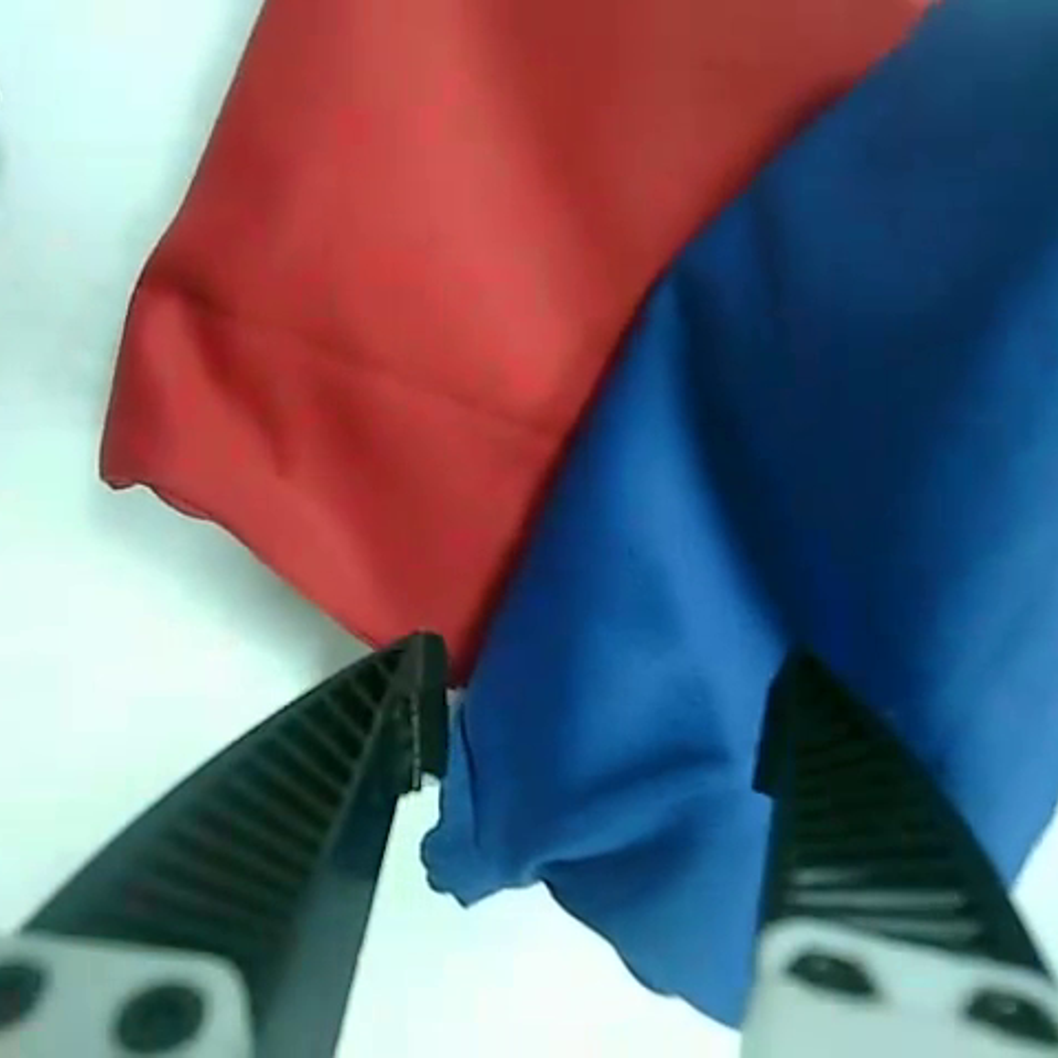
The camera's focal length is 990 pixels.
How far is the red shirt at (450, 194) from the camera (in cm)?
16.3
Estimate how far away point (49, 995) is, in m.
0.07
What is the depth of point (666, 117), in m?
0.16
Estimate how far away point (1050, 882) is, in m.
0.25
